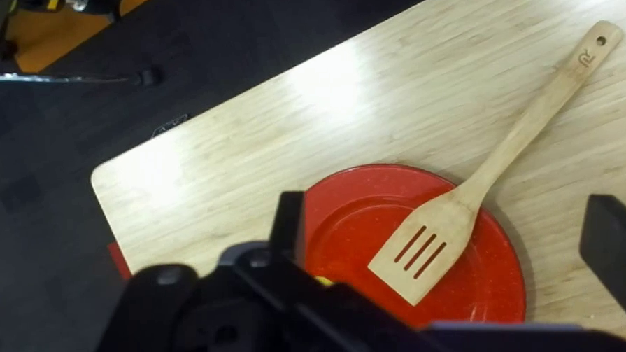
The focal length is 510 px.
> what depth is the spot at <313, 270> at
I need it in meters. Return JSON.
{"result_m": 0.549}
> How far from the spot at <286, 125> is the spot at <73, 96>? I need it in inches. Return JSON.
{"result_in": 55.8}
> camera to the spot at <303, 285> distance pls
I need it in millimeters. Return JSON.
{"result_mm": 107}
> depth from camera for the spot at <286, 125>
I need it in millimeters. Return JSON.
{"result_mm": 532}
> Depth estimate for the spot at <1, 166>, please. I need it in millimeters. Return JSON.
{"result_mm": 1893}
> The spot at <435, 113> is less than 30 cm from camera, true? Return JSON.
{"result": false}
